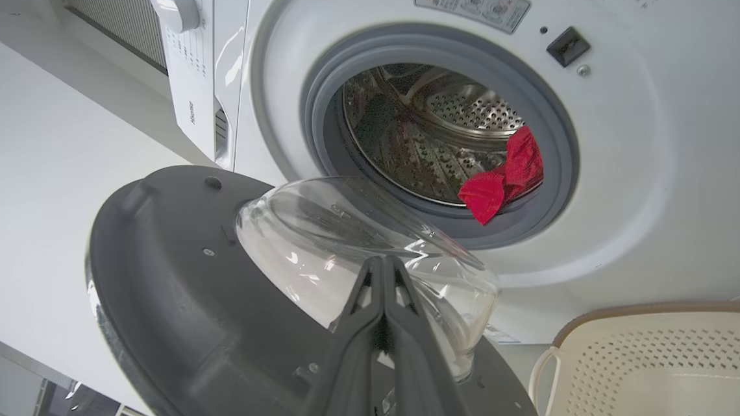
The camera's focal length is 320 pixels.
Q1. closer to camera: the point at (x=700, y=270) or the point at (x=494, y=210)?
A1. The point at (x=700, y=270)

Q2. Checking: how far is the cream basket located at (x=659, y=369) from the point at (x=572, y=82)? [mm]
A2. Around 463 millimeters

Q3. Distance, the point at (x=677, y=349) to the point at (x=689, y=119)? [mm]
A3. Around 360 millimeters

Q4. I'd like to know how much farther the cream basket located at (x=659, y=369) is than the point at (x=689, y=119) from where the camera is. [mm]
A4. Around 209 millimeters

